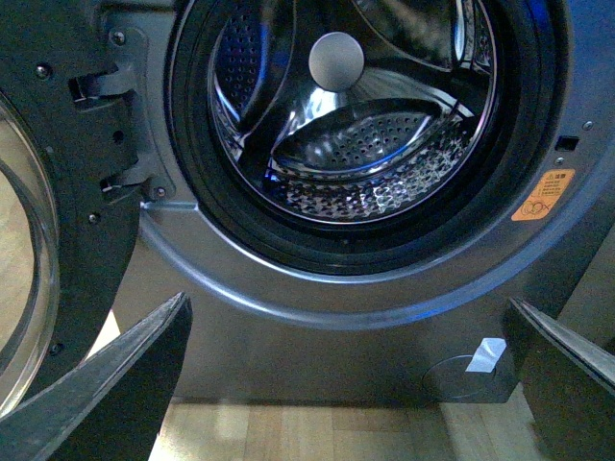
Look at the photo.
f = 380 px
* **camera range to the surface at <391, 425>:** 0.624 m
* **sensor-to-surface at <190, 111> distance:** 0.370 m
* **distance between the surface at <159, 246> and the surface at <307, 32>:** 0.513 m
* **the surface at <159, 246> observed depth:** 0.447 m
